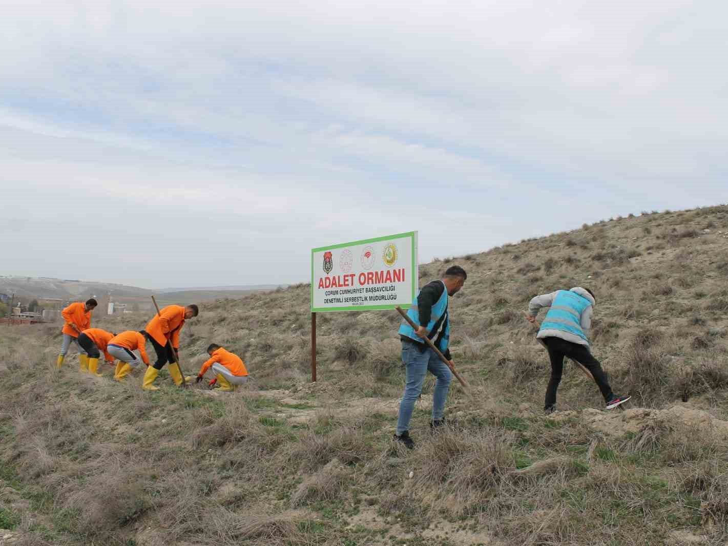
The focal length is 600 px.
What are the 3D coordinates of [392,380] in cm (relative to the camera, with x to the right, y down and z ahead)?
(45, 169, 945)

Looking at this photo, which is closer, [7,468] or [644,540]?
[644,540]

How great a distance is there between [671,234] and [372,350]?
365 inches

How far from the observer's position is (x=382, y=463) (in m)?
5.27

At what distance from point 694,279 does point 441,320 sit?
7.84 metres

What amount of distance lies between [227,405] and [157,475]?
145 centimetres

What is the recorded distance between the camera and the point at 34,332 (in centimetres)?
2336

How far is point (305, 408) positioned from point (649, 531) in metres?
5.09

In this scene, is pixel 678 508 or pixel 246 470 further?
pixel 246 470

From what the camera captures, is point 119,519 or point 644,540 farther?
point 119,519

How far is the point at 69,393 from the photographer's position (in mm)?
9814

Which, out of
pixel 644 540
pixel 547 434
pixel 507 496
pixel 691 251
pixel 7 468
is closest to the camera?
pixel 644 540

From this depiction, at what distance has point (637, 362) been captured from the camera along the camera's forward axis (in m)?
7.34

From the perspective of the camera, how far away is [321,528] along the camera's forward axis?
4646mm

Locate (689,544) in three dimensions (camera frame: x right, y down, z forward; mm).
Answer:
(1881, 1572, 3462)

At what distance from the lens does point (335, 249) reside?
9.55 metres

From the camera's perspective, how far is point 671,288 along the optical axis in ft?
35.9

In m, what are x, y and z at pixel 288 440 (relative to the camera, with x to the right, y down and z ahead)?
(-0.78, 1.73, 6.25)

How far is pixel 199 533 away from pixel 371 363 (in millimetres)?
5419

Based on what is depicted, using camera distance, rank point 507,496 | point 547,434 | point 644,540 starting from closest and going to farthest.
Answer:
point 644,540 < point 507,496 < point 547,434

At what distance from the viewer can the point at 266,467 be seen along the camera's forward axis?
582cm

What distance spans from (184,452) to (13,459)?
8.95 feet

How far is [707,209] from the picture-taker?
18.2m
